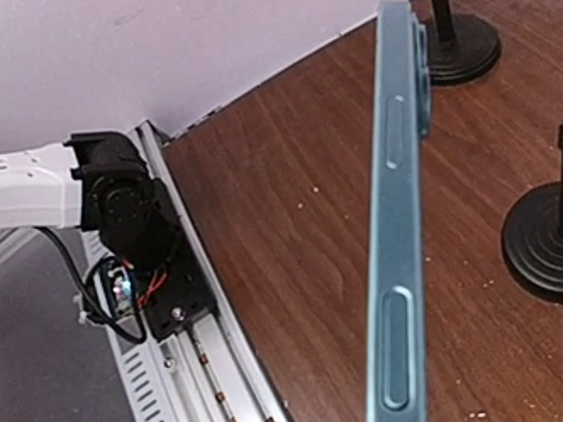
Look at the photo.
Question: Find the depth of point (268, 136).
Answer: 635 mm.

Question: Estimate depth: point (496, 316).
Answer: 422 mm.

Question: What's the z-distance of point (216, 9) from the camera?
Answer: 679 mm.

